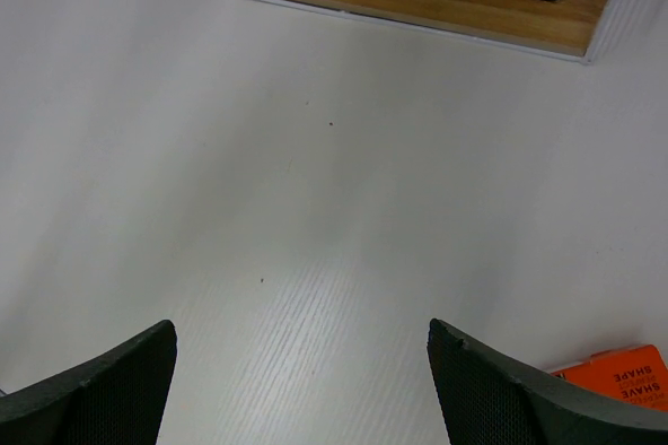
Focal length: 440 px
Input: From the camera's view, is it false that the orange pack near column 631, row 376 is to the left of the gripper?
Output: yes
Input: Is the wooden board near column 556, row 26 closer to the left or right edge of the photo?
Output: right
